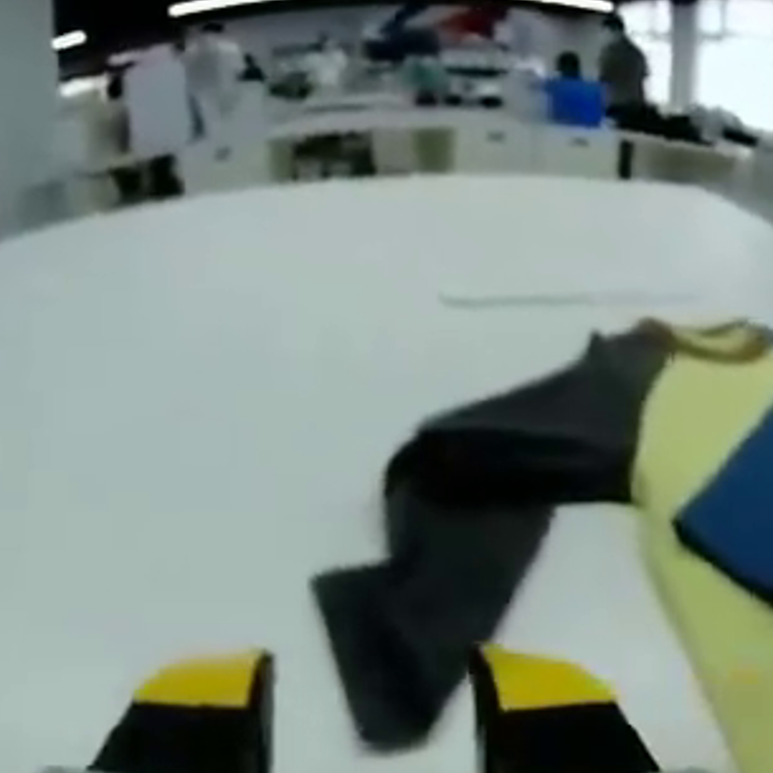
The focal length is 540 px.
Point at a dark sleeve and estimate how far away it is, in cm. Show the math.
Location: (475, 490)
Opposite edges: (406, 446), (533, 555)
Apparent size = sqrt((533 - 406)^2 + (555 - 446)^2) = 167 px
Physical size: about 8.1 cm
Distance = focal length * physical size / apparent size = 540 * 8.1 / 167 = 26.2 cm
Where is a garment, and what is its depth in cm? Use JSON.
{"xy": [576, 100], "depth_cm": 213.6}
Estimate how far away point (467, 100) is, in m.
4.898
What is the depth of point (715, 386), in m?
0.337
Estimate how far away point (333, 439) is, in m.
0.319
